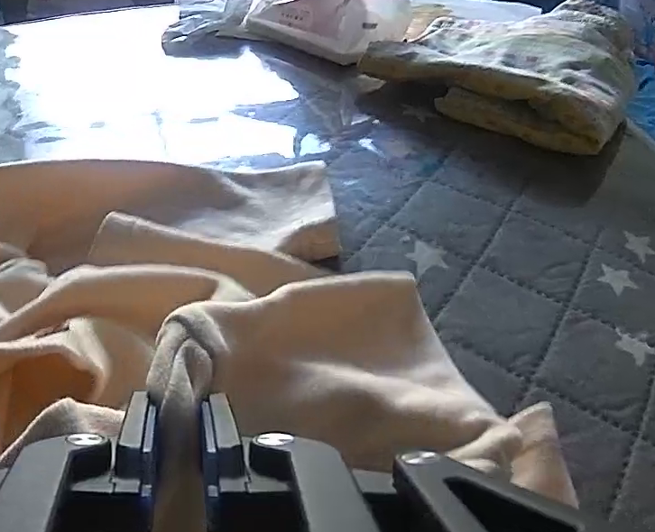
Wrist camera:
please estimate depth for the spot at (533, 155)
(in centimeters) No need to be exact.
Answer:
41
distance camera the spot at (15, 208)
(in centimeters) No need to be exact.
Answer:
26
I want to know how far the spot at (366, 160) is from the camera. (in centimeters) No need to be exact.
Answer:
39
